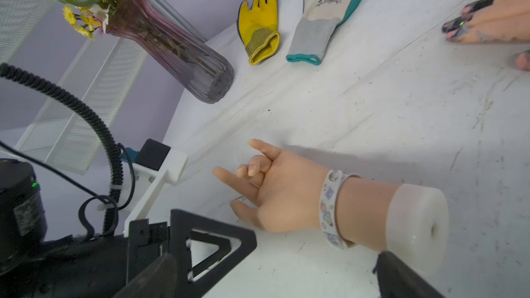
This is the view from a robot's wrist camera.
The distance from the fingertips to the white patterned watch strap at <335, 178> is 9.4 centimetres.
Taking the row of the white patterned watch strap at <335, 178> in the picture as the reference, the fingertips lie below it.
